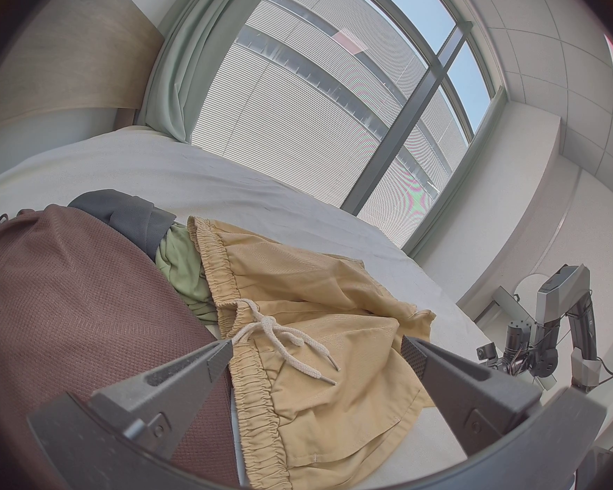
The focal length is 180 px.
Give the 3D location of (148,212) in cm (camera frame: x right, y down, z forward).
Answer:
(-19.5, -4.1, 18.0)

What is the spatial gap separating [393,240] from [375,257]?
1338 mm

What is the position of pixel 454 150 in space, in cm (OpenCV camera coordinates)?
(157.1, -103.6, 144.5)

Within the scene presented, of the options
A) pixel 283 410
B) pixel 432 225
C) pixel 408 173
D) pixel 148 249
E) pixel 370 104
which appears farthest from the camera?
pixel 432 225

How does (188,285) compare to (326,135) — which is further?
(326,135)

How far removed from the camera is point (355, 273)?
0.294 metres

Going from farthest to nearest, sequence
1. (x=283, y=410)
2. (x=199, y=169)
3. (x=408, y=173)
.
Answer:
(x=408, y=173)
(x=199, y=169)
(x=283, y=410)

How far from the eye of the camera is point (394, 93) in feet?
3.558

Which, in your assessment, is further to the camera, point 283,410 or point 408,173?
point 408,173

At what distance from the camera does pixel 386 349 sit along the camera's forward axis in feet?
0.714

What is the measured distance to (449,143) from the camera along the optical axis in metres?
1.390

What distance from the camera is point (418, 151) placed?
1362 mm

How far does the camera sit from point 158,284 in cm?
14.2

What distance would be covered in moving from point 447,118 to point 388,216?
46.94 inches

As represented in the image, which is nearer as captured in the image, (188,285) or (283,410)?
(283,410)

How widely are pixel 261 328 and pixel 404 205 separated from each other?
1871 mm

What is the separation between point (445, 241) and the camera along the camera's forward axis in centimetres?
172.7

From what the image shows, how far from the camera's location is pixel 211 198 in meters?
0.393

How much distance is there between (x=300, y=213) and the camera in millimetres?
685

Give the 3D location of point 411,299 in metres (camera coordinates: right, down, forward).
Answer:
(0.350, 0.180, 0.535)

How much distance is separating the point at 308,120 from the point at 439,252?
189.6 cm

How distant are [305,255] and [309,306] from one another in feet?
0.224

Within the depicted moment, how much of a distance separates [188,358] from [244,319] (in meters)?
0.101
